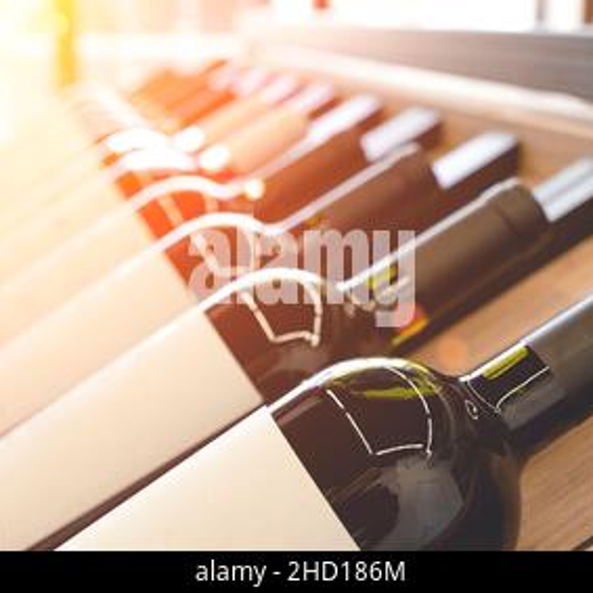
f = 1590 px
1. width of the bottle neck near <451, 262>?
2.7 cm
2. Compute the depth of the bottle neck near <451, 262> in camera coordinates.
49.7 cm
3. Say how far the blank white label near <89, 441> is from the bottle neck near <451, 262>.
12.9 cm
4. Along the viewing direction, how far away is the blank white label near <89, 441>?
44.4 cm
